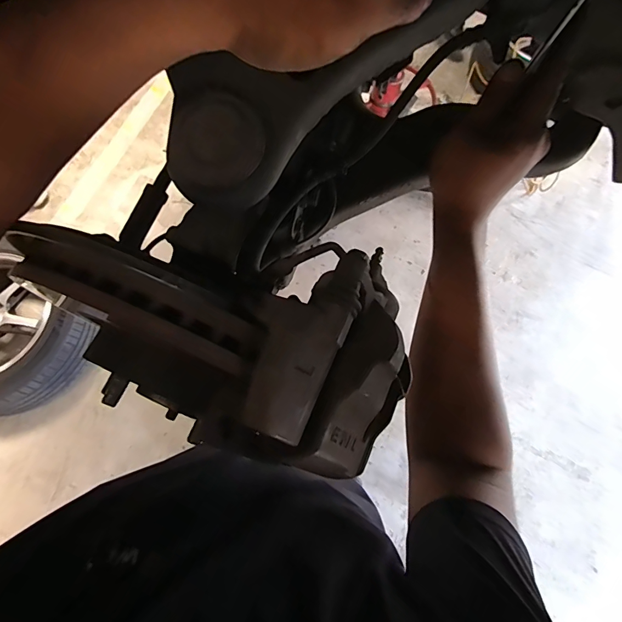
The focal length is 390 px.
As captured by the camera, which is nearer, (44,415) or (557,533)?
(557,533)

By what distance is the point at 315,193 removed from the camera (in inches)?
15.71

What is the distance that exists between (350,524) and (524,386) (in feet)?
4.47

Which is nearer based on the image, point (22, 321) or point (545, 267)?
point (22, 321)

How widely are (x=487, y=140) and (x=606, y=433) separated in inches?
64.59

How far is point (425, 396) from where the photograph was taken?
1.257ft

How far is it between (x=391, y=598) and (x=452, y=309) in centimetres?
22.7

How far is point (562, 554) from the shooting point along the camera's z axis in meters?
1.33

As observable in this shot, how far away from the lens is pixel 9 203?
0.22 meters

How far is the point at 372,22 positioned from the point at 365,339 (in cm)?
16.0

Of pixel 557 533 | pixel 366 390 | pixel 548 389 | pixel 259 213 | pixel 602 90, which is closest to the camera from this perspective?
pixel 366 390

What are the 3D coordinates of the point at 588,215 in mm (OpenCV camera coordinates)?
(1391, -476, 1957)

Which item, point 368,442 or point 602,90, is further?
point 602,90

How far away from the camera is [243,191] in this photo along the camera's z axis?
0.24 m

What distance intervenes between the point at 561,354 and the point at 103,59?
2.04 metres

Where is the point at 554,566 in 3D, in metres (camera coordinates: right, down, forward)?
(0.824, 0.864, 1.323)

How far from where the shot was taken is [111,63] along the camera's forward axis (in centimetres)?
17.3

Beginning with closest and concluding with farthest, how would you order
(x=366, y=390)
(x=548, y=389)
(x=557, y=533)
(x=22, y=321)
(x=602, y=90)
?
(x=366, y=390) → (x=602, y=90) → (x=557, y=533) → (x=22, y=321) → (x=548, y=389)

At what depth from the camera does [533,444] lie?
142.3 centimetres

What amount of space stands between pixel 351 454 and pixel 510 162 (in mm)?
254

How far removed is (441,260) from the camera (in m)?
0.36

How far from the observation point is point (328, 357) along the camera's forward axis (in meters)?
0.22

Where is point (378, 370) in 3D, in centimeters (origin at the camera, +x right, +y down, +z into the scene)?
(4.1, 3.7, 24.1)
